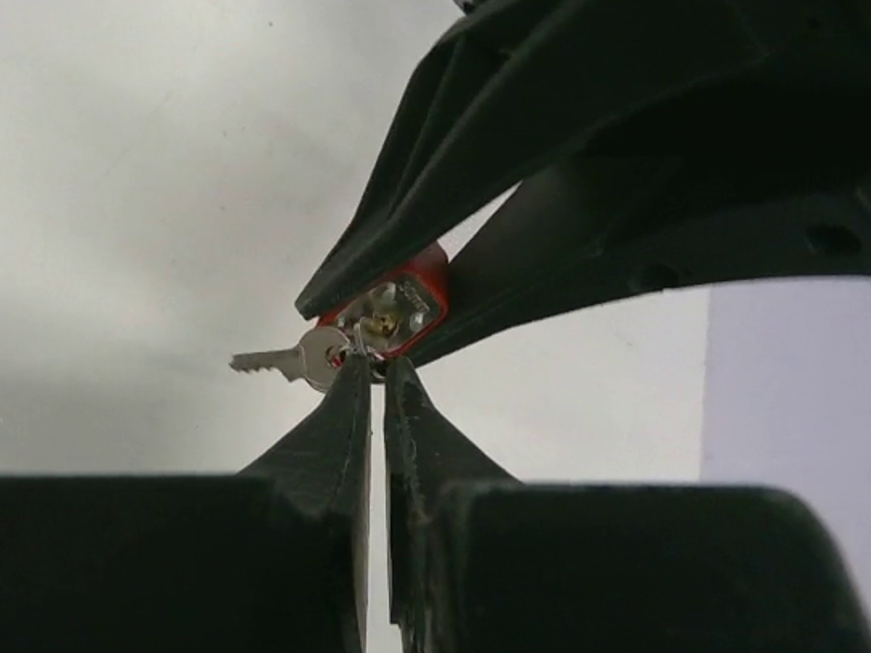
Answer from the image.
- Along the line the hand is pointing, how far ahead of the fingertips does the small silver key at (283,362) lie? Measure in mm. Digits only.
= 7
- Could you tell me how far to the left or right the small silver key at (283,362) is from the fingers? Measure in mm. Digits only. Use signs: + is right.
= -24
